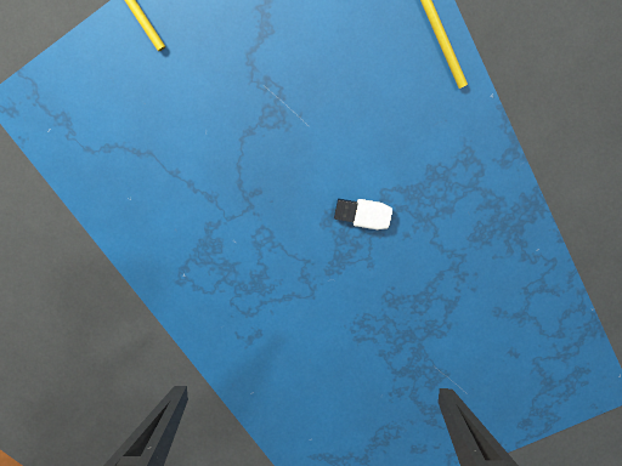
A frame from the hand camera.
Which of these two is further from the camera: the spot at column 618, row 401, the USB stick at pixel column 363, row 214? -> Of the two, the spot at column 618, row 401 and the USB stick at pixel column 363, row 214, the farther is the spot at column 618, row 401.
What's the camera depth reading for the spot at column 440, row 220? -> The depth of the spot at column 440, row 220 is 26.0 cm.
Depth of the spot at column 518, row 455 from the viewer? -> From where the picture was taken, the spot at column 518, row 455 is about 31.6 cm away.
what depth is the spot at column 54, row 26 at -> The estimated depth of the spot at column 54, row 26 from the camera is 23.2 cm.
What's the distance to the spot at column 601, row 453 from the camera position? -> The range from the camera to the spot at column 601, row 453 is 31.4 cm.
